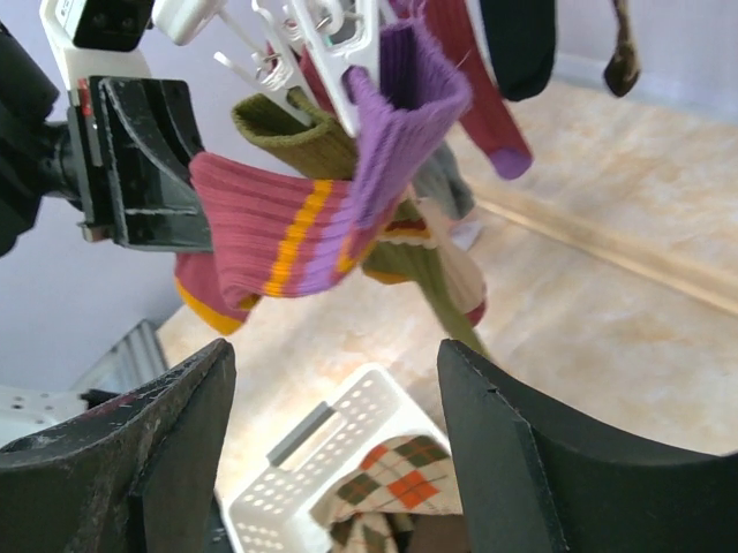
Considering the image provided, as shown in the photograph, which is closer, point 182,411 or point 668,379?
point 182,411

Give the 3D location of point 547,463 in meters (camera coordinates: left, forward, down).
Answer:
(-0.026, 0.072, 0.027)

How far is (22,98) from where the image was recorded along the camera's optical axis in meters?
0.318

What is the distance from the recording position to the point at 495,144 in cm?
57.3

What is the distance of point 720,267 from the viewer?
0.464m

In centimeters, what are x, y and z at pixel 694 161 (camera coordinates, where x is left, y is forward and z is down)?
(-34.6, 53.8, -12.2)

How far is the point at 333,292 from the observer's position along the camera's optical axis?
2.254 ft

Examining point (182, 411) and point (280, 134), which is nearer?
point (182, 411)

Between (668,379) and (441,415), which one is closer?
(668,379)

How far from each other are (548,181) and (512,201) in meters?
0.055

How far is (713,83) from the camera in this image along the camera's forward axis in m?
0.564

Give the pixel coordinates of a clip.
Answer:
[353, 45]

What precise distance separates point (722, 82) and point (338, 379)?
54.2 cm

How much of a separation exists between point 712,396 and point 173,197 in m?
0.436

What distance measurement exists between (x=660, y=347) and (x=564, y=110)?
1.188 ft

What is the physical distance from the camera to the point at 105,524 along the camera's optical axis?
6.7 centimetres

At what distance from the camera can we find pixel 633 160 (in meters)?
0.576

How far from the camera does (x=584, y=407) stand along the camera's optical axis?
45.2 cm
